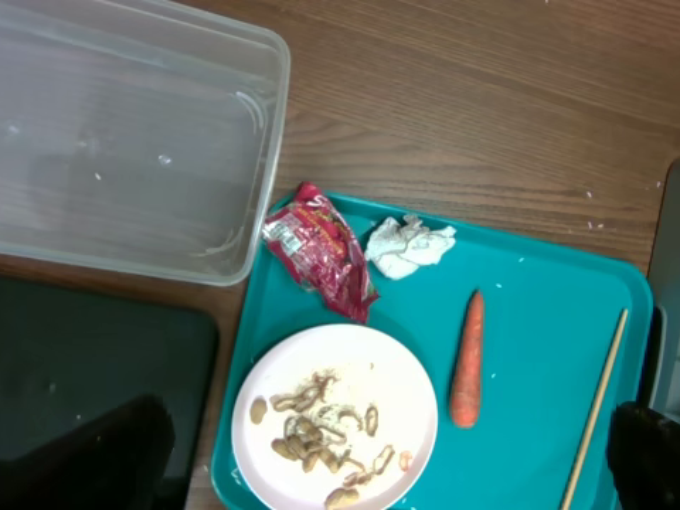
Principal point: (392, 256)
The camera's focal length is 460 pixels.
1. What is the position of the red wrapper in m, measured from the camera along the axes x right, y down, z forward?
[-0.072, -0.018, 0.408]
